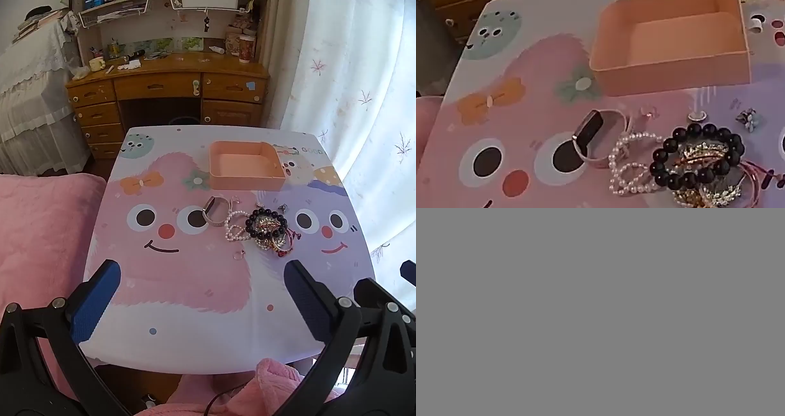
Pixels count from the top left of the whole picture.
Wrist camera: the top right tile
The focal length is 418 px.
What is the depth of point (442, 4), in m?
1.29
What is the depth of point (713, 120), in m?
0.44
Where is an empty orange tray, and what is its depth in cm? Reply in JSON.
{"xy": [670, 70], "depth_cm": 45.2}
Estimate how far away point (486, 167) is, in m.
0.48
